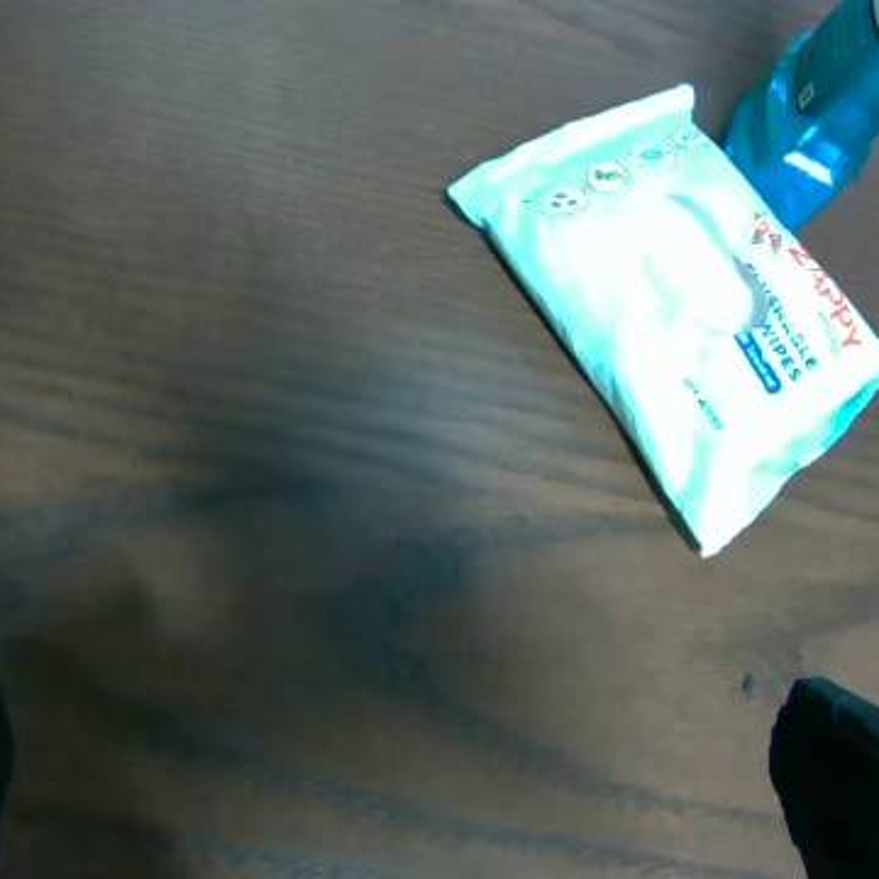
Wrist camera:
* **hand-cam up/down offset from the tool axis to the bottle:** 69 mm up.
* **forward reach from the jaw tips to the bottle:** 172 mm.
